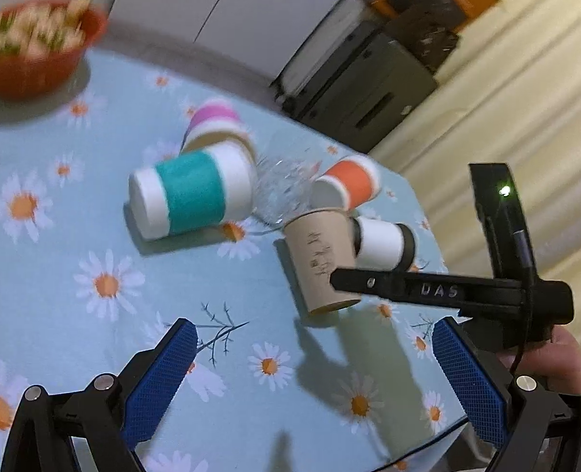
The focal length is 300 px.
Query: Say the depth of pixel (415,175). Answer in a sentence.
Result: In camera coordinates, pixel (415,175) has a depth of 114.1 cm.
Query: Say the depth of pixel (371,20). Answer in a sentence.
Result: In camera coordinates, pixel (371,20) has a depth of 100.1 cm.
Query: Say the depth of pixel (414,74). Answer in a sentence.
Result: In camera coordinates, pixel (414,74) has a depth of 99.3 cm.
Query: Say the depth of pixel (259,313). Answer in a sentence.
Result: In camera coordinates, pixel (259,313) has a depth of 25.1 cm.
Query: Say the depth of pixel (91,191). Answer in a sentence.
Result: In camera coordinates, pixel (91,191) has a depth of 21.4 cm.
Query: Say the depth of pixel (542,211). Answer in a sentence.
Result: In camera coordinates, pixel (542,211) has a depth of 66.5 cm.
Query: Is pixel (343,40) less than 200 cm from the camera?
Result: yep
Query: Kindly provide the distance between pixel (343,40) and pixel (414,74). Answer in a sentence.
Result: The 3D distance between pixel (343,40) and pixel (414,74) comes to 36.7 cm.
